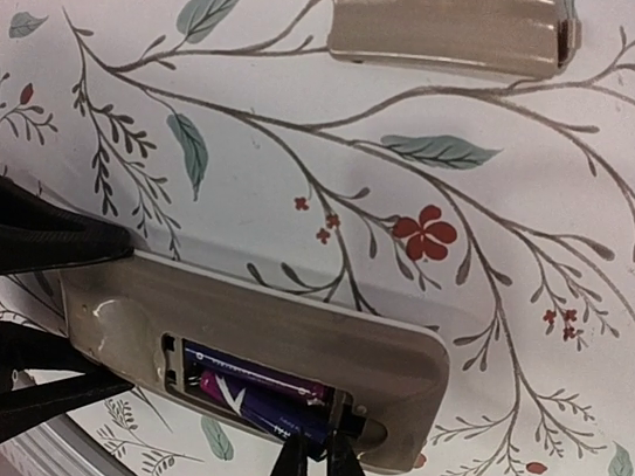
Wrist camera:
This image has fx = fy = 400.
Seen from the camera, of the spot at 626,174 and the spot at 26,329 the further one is the spot at 26,329.
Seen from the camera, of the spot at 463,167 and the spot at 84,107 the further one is the spot at 84,107.
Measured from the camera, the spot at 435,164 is 0.10 m away.
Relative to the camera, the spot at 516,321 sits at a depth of 0.10 m.
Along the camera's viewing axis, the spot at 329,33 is 0.09 m out.
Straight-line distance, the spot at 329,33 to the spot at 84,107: 0.09 m.
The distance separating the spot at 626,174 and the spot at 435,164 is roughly 0.05 m.
